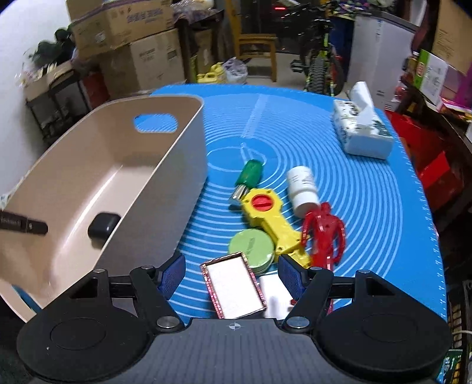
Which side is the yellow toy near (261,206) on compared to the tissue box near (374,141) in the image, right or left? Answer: left
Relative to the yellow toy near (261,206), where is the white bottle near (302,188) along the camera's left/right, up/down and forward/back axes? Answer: 51 mm to the right, 21 mm up, 3 mm back
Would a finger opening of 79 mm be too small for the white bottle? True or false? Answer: false
